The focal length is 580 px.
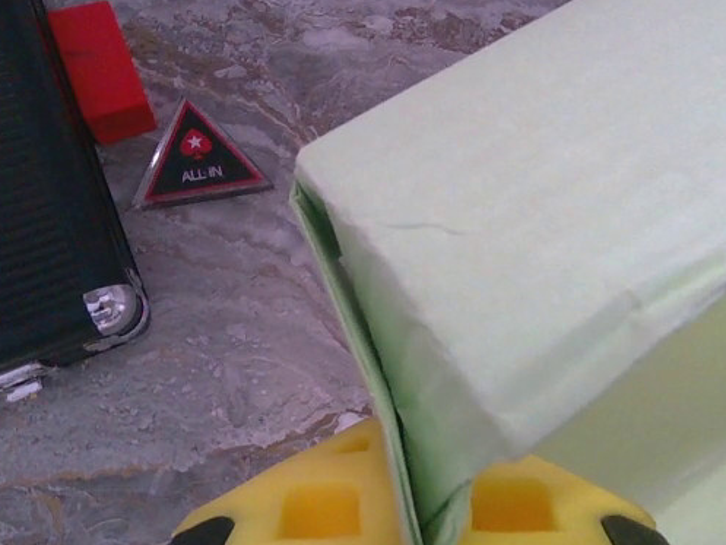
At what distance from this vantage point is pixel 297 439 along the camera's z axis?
28.5 cm

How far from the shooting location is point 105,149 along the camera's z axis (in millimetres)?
299

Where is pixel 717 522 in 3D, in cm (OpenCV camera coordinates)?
(9.9, 7.0, 15.6)

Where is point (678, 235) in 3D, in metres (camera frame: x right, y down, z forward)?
(0.035, -0.004, 0.060)

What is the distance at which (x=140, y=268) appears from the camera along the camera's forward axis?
290 millimetres

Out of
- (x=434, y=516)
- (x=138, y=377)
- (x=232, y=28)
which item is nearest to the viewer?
(x=434, y=516)

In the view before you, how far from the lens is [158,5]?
32.1cm

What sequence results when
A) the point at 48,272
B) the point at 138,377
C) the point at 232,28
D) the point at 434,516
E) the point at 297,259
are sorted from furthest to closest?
1. the point at 232,28
2. the point at 297,259
3. the point at 138,377
4. the point at 48,272
5. the point at 434,516

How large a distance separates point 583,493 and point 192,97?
29.8cm

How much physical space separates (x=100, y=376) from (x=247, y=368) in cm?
6.7

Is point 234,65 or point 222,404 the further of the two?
point 234,65

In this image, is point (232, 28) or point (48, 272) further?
point (232, 28)

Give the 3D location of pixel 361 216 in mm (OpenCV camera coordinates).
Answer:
(0, -7, 69)

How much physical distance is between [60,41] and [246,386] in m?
0.187

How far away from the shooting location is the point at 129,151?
11.81 inches

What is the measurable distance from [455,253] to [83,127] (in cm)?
25.2

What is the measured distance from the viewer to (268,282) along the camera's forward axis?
0.977 feet

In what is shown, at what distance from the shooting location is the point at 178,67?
12.39 inches

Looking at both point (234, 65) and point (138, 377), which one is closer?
point (138, 377)

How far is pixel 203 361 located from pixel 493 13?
271mm

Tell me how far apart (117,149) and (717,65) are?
0.945 feet

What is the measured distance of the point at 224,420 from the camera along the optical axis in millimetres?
282

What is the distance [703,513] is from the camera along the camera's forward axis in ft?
0.509
